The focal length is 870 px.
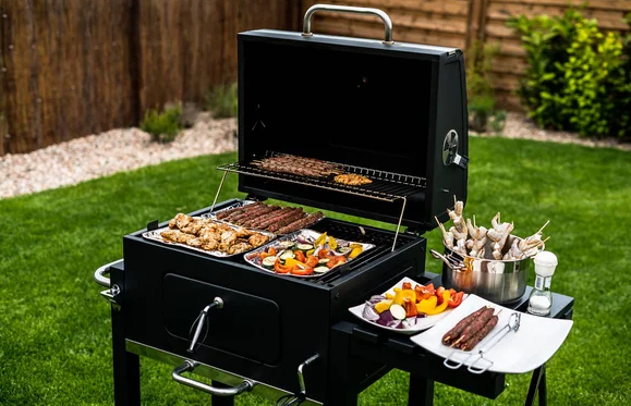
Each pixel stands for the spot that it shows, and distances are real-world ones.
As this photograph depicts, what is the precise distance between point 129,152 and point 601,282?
4.37 meters

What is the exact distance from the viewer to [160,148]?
814 centimetres

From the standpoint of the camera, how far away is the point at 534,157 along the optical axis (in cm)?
825

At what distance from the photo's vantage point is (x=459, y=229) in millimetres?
2855

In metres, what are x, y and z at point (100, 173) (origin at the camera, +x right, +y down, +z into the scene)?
(-1.81, -0.25, 7.33)

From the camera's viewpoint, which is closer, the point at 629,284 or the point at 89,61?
the point at 629,284

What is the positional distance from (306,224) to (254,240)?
1.00ft

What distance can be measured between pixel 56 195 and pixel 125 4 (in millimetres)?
2453

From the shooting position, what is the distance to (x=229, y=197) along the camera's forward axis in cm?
689

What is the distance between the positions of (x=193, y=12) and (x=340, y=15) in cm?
246

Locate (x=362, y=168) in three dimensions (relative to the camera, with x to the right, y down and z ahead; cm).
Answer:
(18, -13, 333)

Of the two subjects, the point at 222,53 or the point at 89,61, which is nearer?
the point at 89,61

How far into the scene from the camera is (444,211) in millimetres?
2982

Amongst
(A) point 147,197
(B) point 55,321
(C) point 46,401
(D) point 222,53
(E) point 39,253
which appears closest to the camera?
(C) point 46,401

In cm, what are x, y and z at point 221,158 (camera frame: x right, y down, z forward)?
(-85, -40, 788)

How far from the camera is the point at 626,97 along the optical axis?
886 cm

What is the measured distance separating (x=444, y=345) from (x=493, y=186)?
5.05 metres

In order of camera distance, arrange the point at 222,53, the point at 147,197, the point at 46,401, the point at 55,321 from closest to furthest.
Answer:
the point at 46,401 < the point at 55,321 < the point at 147,197 < the point at 222,53

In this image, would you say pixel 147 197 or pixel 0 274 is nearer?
pixel 0 274

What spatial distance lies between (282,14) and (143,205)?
457 centimetres

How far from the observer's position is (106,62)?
8.15 m

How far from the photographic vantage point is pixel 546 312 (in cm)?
265

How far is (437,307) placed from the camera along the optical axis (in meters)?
2.58
